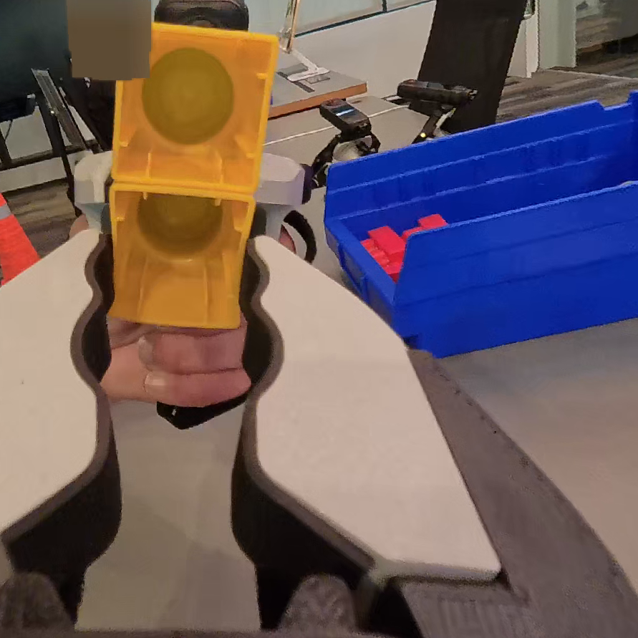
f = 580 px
**Question:** The blue bin at (602,258) or the spot at (518,163): which one is farther away from the camera?
**Answer:** The spot at (518,163).

**Question:** Checking: how far is the yellow block at (182,183) from my camera right now? I need it in inches.
**Answer:** 4.6 in.

**Question:** Say the depth of the spot at (146,529). I need it in inches.
**Answer:** 12.6 in.

**Question:** Which is farther from the spot the photo was taken from, the spot at (332,387) or the spot at (134,124)?
**Answer:** The spot at (134,124).

**Question:** Which is nearer to us in this shot, the spot at (295,480) or the spot at (169,391)?
**Answer:** The spot at (295,480).

